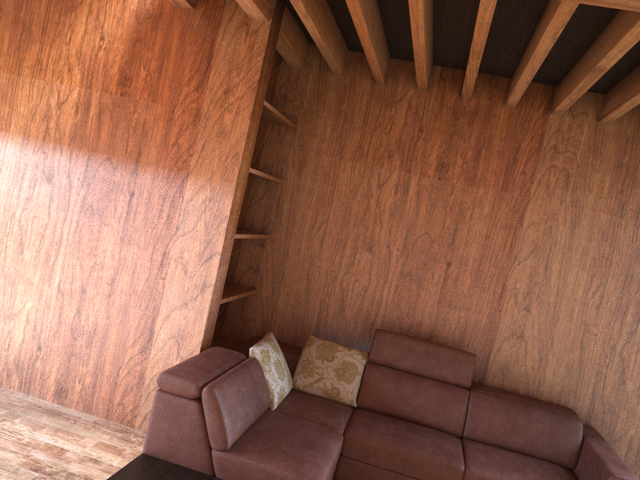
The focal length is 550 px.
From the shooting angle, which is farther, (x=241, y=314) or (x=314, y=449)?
(x=241, y=314)

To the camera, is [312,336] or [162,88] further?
[312,336]

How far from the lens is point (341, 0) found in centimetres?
284

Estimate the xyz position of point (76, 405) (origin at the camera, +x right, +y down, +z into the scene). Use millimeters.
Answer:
(-1416, 909, 3109)

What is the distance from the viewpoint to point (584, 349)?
3.41 meters

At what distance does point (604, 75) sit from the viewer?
3066mm

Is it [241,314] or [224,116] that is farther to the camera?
[241,314]

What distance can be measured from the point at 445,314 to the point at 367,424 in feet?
3.06

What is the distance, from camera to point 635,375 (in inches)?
132

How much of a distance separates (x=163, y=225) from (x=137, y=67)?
0.88 meters

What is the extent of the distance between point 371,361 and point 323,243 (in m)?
0.84

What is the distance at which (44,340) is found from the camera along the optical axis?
10.3 ft

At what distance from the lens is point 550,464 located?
10.0 ft

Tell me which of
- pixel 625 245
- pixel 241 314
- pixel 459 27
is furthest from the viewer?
pixel 241 314

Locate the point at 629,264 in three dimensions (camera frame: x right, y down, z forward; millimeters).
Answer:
(1819, 130, 3354)

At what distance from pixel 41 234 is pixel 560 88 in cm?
314

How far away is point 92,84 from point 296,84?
128 cm

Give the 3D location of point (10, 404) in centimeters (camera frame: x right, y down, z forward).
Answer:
(-173, 87, 300)

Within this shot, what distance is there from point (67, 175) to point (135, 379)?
1199 mm

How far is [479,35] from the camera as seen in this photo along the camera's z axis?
95.7 inches

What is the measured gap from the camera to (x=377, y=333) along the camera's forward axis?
343cm

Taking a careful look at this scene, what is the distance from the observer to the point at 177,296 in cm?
299

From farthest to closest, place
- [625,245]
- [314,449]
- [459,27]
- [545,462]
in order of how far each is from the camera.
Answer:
[625,245]
[545,462]
[459,27]
[314,449]
